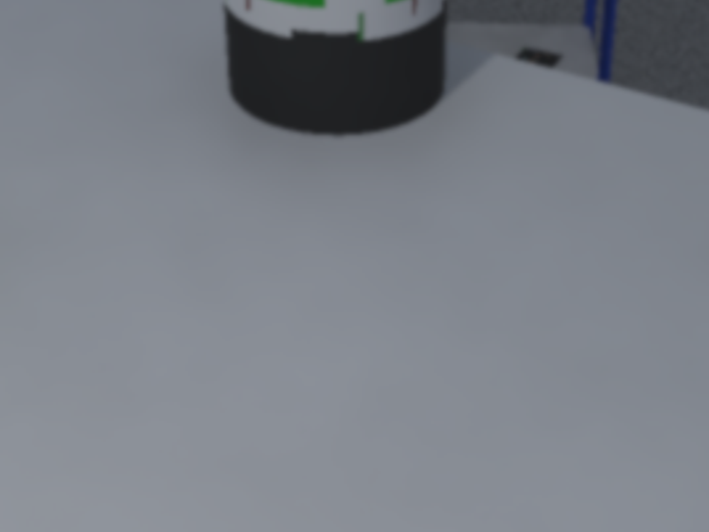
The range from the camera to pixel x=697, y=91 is 2.604 m.
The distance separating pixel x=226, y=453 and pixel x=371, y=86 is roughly 0.198 m.
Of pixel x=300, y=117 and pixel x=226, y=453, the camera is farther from pixel x=300, y=117.
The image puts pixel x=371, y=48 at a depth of 0.625 m.
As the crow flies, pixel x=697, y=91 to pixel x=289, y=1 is 2.076 m.
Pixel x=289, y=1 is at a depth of 0.616 m.
